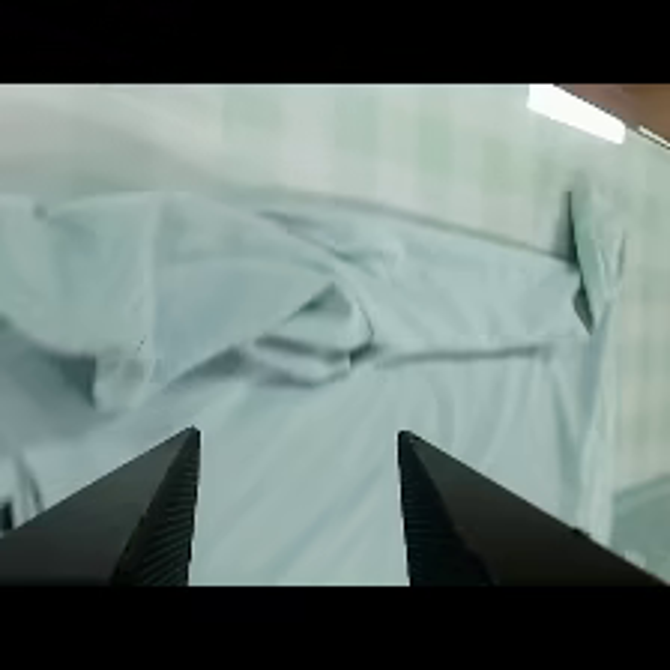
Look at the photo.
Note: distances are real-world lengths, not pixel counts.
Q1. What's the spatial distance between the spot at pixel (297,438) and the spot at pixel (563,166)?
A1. The distance separating the spot at pixel (297,438) and the spot at pixel (563,166) is roughly 362 mm.

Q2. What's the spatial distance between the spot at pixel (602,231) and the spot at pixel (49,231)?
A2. The distance separating the spot at pixel (602,231) and the spot at pixel (49,231) is roughly 520 mm.

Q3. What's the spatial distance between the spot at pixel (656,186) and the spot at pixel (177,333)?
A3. The distance separating the spot at pixel (656,186) and the spot at pixel (177,333) is roughly 604 mm.

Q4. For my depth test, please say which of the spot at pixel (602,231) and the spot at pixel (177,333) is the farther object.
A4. Between the spot at pixel (602,231) and the spot at pixel (177,333), the object deeper in the scene is the spot at pixel (602,231).

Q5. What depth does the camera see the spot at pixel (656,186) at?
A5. The camera is separated from the spot at pixel (656,186) by 744 mm.

